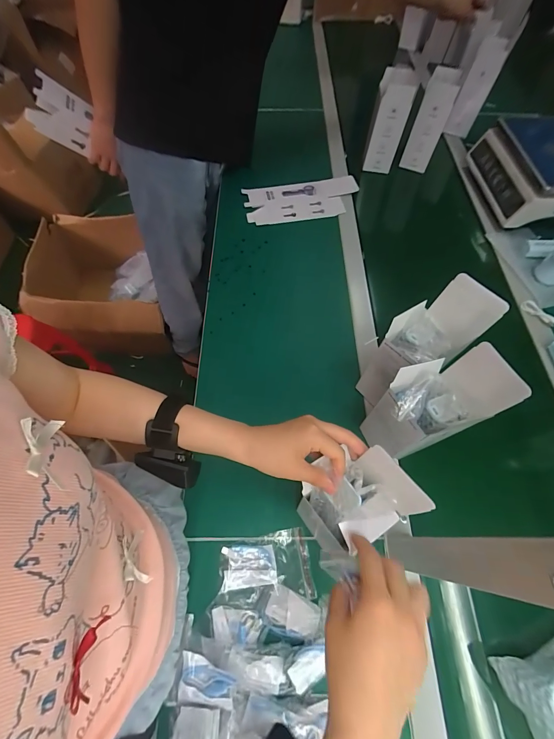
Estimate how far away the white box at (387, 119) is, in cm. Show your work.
Edge pixels: (405, 66), (368, 172)
Real size ~ 28.3 cm
Apparent size = sqrt((405 - 368)**2 + (172 - 66)**2) = 112 px
Focal length ~ 320 px
Depth = focal length * real size / apparent size = 320 * 28.3 / 112 = 80.9 cm
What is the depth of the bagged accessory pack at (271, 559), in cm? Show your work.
Edge pixels: (221, 566), (311, 565)
Real size ~ 12.4 cm
Apparent size = sqrt((311 - 221)**2 + (566 - 565)**2) = 90 px
Depth = focal length * real size / apparent size = 320 * 12.4 / 90 = 44.1 cm
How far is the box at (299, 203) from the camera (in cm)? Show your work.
Edge pixels: (244, 205), (358, 190)
Real size ~ 28.9 cm
Apparent size = sqrt((358 - 244)**2 + (205 - 190)**2) = 115 px
Depth = focal length * real size / apparent size = 320 * 28.9 / 115 = 80.4 cm
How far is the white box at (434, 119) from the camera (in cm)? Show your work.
Edge pixels: (450, 67), (413, 171)
Real size ~ 28.5 cm
Apparent size = sqrt((450 - 413)**2 + (171 - 67)**2) = 110 px
Depth = focal length * real size / apparent size = 320 * 28.5 / 110 = 82.9 cm
